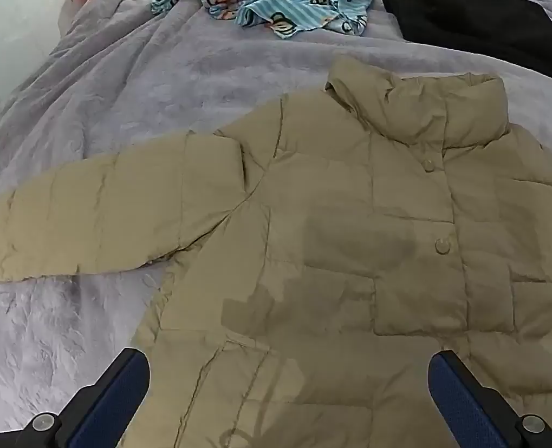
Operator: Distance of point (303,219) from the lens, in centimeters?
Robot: 27.1 cm.
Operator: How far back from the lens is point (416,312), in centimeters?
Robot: 23.6 cm.
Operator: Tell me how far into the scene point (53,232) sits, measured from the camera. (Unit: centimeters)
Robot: 27.5 cm.
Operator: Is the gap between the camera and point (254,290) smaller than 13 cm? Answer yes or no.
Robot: No.
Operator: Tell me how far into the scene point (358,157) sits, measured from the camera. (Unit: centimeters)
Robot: 29.7 cm.
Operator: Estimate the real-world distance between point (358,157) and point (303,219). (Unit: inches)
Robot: 3.2 in.
